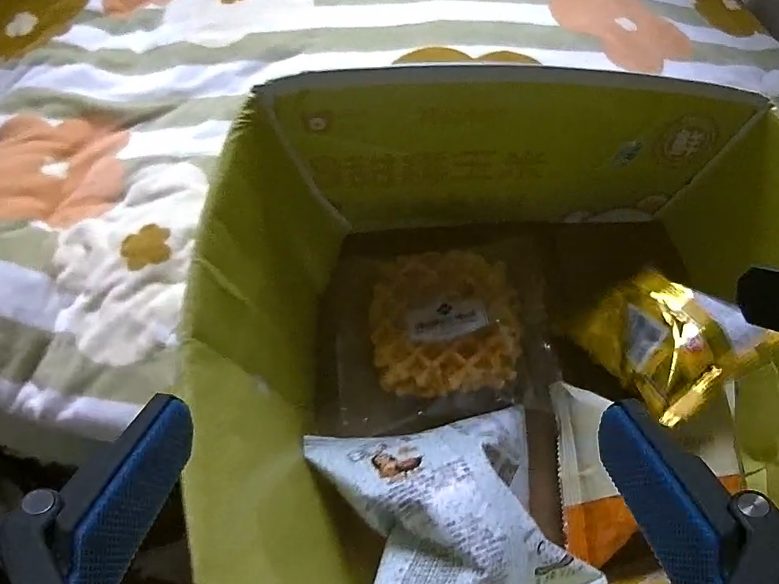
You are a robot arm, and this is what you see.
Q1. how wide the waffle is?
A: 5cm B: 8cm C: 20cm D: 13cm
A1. B

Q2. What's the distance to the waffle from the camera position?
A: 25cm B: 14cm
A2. A

